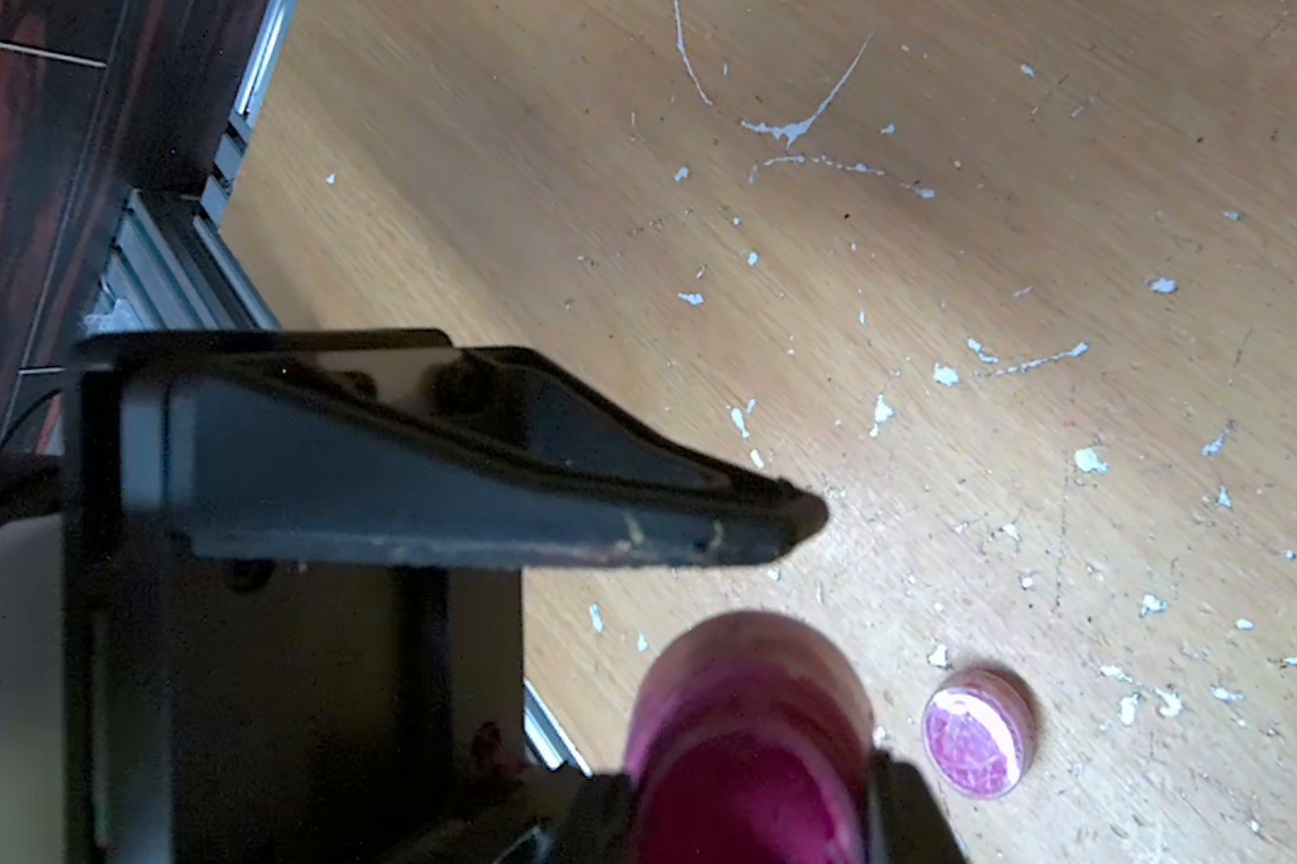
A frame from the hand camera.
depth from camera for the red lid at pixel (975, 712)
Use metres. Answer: 0.278 metres
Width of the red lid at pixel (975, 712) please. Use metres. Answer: 0.035 metres
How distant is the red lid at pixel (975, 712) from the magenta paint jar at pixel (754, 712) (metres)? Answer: 0.223 metres
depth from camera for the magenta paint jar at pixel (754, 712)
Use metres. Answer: 0.085 metres
